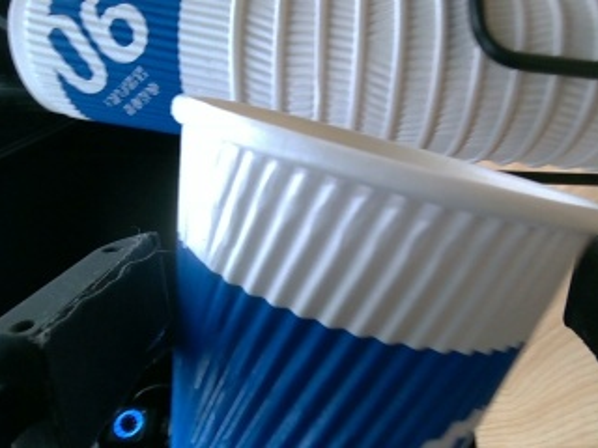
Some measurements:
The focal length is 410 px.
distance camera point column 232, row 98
Around 16.0 cm

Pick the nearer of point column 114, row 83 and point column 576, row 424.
Point column 114, row 83

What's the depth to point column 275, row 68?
Around 15.3 cm

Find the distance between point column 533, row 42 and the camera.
Around 14.3 cm

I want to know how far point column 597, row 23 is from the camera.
Around 14.3 cm

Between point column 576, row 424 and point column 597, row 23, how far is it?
Around 25.2 cm

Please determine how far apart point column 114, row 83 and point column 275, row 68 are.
Around 6.6 cm

